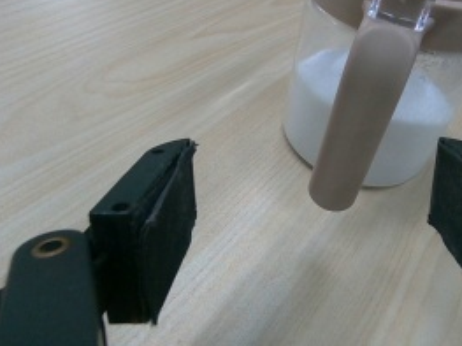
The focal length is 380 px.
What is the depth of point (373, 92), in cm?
10.6
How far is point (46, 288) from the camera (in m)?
0.06
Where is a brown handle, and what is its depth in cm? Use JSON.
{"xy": [387, 43], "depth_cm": 10.3}
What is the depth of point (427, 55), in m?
0.13
